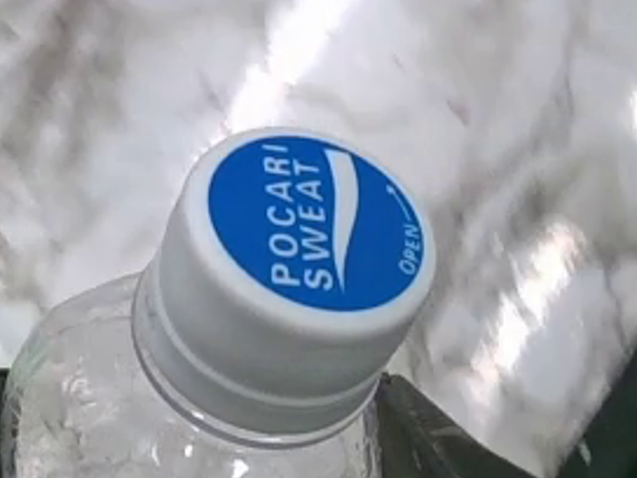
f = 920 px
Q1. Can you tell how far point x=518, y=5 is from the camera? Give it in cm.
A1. About 39.8 cm from the camera.

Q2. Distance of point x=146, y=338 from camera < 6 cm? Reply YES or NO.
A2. NO

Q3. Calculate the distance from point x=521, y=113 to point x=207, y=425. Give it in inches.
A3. I get 11.6 in.

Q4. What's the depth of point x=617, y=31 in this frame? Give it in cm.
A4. Point x=617, y=31 sits about 40.1 cm away.

